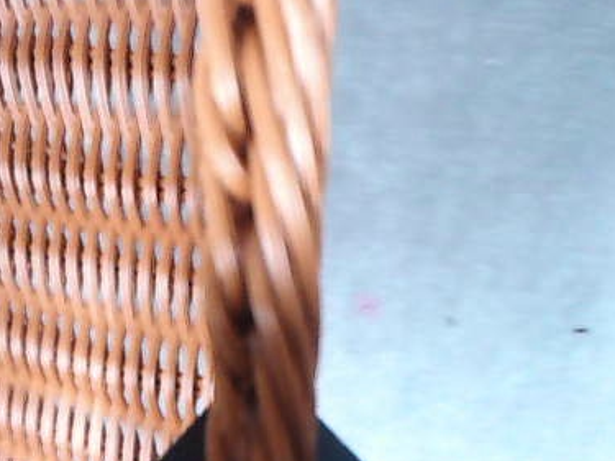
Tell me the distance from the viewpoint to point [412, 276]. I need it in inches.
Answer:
13.3 in.
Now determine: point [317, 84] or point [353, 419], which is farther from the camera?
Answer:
Point [353, 419].
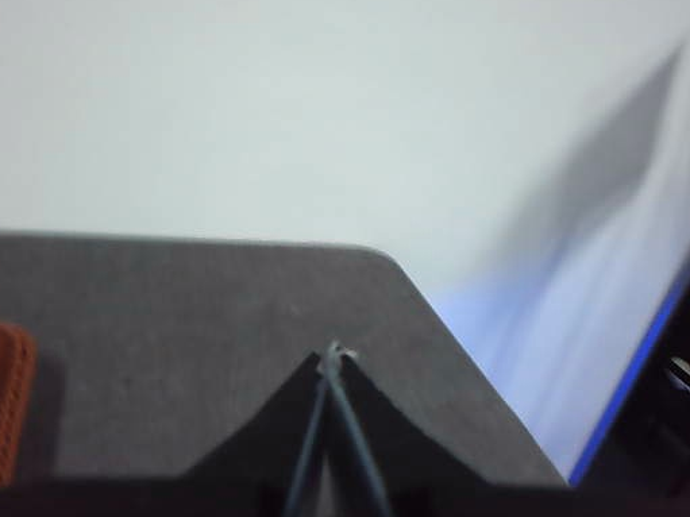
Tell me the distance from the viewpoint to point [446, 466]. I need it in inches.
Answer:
3.3 in.
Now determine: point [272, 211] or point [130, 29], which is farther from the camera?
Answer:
Point [272, 211].
